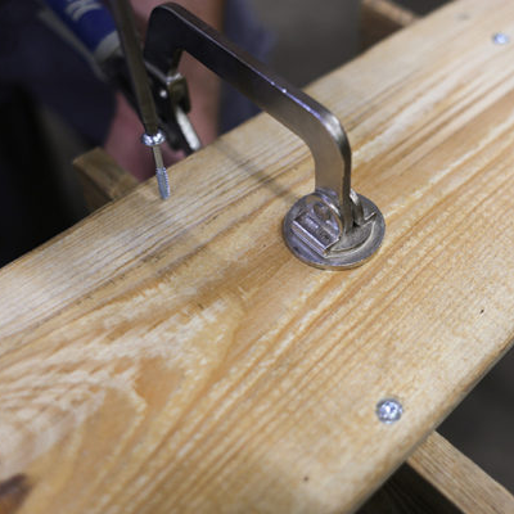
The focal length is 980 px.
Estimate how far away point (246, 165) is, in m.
0.409
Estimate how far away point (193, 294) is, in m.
0.362
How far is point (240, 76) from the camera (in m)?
0.357
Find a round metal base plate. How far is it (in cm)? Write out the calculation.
Location: (333, 253)
Edges: (285, 242), (382, 238)
Span in pixels = √((382 - 285)² + (242 - 238)²) = 97 px
Real span ≈ 3.7 cm
Distance = focal length × real span / span in pixels = 980 × 3.7 / 97 = 37.4 cm
